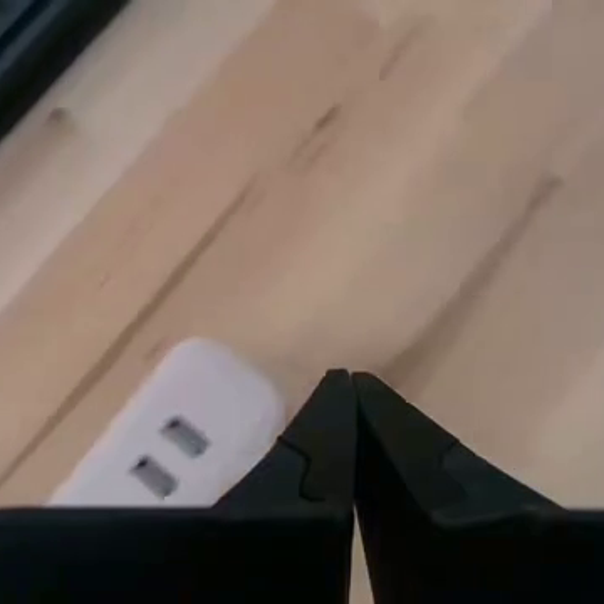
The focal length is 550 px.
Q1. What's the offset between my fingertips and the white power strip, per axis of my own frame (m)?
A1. 0.047 meters left, 0.047 meters down and 0.062 meters forward to get there.

